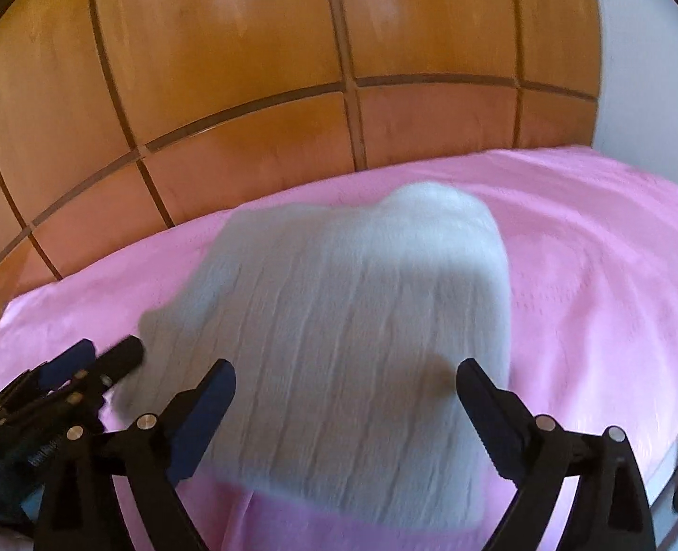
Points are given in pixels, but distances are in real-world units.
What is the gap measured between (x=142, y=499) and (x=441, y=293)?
0.484 feet

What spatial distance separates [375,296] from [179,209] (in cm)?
48.8

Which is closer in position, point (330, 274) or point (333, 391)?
point (333, 391)

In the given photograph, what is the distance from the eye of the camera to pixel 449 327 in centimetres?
13.0

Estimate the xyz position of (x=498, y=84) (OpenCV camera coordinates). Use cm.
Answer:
(31.9, -38.9, 42.9)

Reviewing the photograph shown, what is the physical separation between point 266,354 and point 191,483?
0.129 m

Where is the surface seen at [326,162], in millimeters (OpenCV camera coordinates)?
(-23, -205, 500)

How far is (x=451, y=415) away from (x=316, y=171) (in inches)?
18.97

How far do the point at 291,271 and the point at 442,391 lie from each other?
4.12 inches

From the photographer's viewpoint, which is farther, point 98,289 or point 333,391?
point 98,289

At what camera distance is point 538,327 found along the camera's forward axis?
0.193 metres

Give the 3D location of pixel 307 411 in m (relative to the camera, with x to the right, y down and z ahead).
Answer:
(-0.014, 0.057, 0.113)

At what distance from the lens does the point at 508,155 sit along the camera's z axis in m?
0.492

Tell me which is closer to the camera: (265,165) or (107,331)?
(107,331)

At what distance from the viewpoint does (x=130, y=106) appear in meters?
0.333

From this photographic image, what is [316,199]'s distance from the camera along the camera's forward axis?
444mm

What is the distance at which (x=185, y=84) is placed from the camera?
1.129 feet

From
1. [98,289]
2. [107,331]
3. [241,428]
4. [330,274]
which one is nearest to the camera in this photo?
[241,428]

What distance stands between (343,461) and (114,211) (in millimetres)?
599

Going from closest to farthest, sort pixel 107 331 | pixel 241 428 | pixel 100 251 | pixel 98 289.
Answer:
pixel 241 428, pixel 107 331, pixel 98 289, pixel 100 251

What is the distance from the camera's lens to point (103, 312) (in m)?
0.308

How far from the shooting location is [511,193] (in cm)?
36.1

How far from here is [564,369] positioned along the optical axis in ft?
0.522
